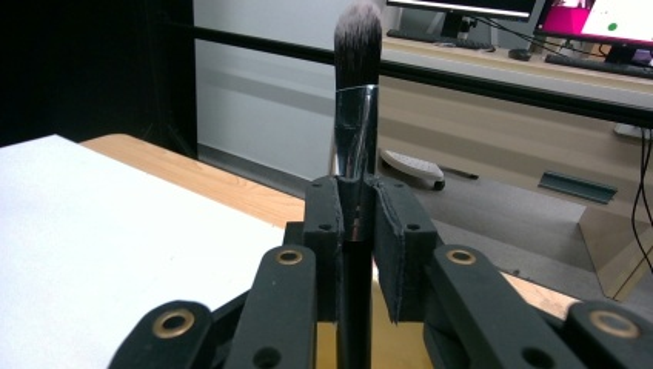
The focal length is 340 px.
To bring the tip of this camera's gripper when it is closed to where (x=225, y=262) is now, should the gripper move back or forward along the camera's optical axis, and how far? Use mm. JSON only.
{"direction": "forward", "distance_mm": 203}

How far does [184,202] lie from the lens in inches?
15.57

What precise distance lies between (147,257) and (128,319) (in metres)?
0.070

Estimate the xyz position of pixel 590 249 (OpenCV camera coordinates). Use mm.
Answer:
(1154, 287, 1447)

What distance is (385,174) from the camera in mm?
1977

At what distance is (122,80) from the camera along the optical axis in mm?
1356

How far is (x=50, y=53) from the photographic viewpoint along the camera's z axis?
112.8cm

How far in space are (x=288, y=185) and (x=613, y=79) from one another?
1.235 m

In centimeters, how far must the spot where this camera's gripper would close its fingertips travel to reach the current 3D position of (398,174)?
187.8

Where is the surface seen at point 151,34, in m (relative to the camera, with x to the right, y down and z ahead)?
(-0.678, -0.584, 1.294)

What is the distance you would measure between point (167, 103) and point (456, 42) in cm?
125.3

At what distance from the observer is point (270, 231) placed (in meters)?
0.364

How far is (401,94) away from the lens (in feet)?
4.180

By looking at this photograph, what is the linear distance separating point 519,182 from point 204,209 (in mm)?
1179

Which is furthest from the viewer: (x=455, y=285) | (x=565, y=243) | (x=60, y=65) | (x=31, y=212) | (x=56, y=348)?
(x=565, y=243)

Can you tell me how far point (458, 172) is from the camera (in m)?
2.064

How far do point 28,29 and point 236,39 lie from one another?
64.9 centimetres

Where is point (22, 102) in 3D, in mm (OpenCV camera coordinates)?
(-1013, -274, 1110)

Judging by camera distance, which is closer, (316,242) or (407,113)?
(316,242)

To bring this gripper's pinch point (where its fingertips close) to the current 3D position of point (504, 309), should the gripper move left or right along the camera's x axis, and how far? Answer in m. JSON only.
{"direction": "right", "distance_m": 0.020}

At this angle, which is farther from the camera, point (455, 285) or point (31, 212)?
point (31, 212)

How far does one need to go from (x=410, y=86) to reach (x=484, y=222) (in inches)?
31.20

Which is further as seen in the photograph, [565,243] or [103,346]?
[565,243]

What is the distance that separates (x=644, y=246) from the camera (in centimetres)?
110.3

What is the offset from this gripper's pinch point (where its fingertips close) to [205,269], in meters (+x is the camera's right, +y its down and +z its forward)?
(-0.118, 0.071, 0.191)

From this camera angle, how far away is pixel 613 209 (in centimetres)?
108.7

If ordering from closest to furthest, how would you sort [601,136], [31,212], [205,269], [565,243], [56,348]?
1. [56,348]
2. [205,269]
3. [31,212]
4. [601,136]
5. [565,243]
